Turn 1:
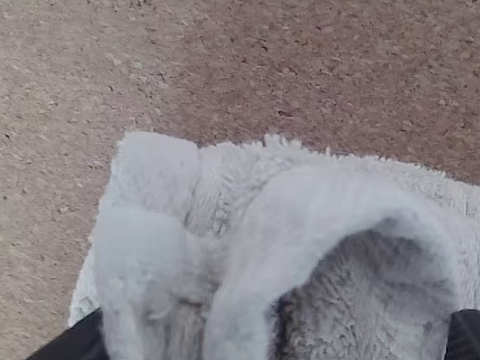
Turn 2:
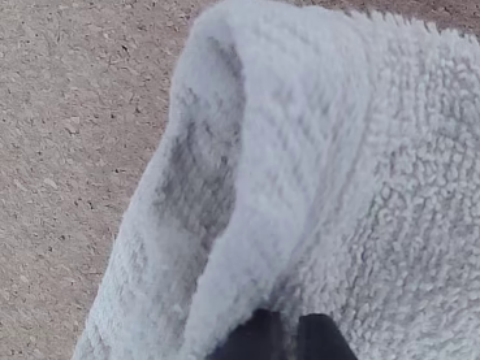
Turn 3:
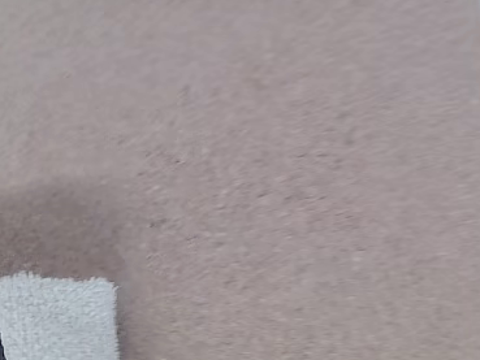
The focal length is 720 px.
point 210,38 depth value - 11 in.
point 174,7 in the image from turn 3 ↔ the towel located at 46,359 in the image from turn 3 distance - 6 in.
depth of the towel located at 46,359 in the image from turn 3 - 10 in.
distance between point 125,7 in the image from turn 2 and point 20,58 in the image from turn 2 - 1 in.
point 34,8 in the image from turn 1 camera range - 6 in.
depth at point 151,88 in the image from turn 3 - 11 in.
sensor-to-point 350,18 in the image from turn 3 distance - 11 in.
